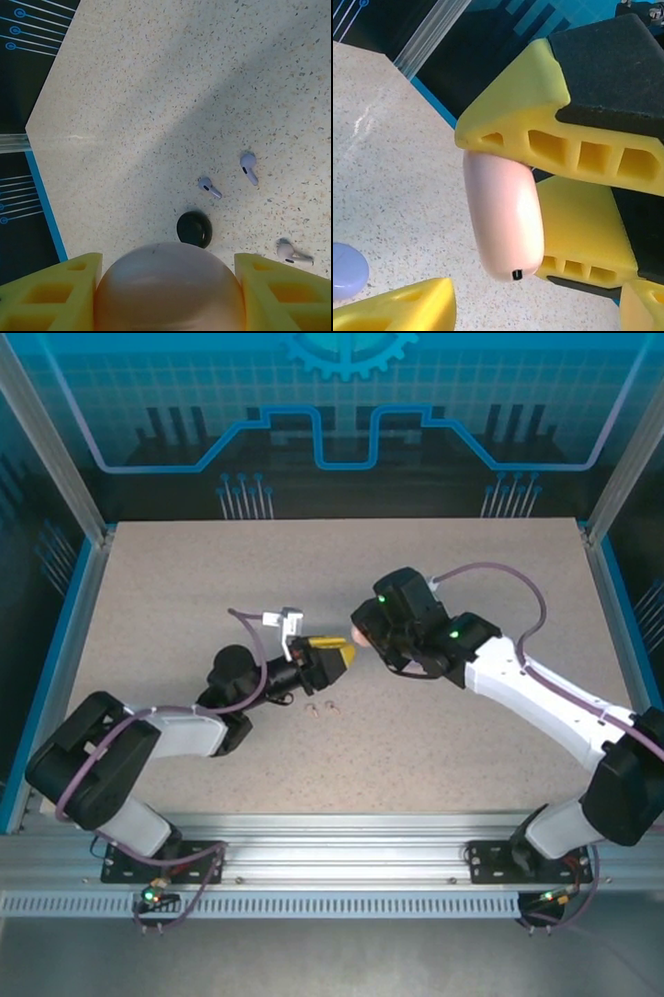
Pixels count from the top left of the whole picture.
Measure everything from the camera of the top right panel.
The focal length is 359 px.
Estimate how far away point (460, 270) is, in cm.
41.2
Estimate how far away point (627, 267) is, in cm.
13.1
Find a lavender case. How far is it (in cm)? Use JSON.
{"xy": [335, 270], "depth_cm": 27.6}
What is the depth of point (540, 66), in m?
0.096
